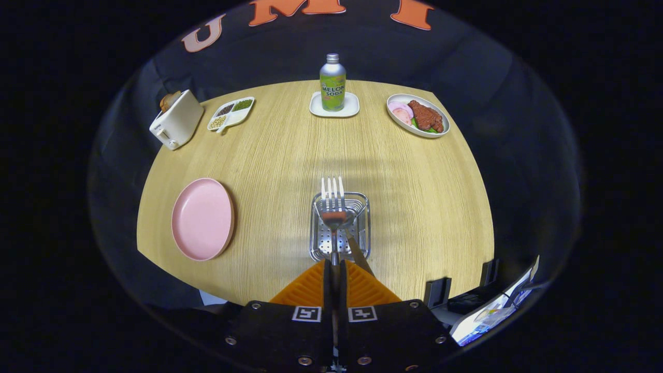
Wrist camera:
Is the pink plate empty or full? Empty
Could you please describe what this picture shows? A gripper holds a fork above a small metal basket on a table that also bears a pink plate, a bottle, a toaster-like white object, a divided tray and a dish of food.
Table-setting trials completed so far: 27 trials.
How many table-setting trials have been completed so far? 27 trials
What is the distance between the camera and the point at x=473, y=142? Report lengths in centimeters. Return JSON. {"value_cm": 68.4}
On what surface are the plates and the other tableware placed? A light wooden table
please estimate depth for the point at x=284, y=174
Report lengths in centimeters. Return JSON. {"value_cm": 33.3}
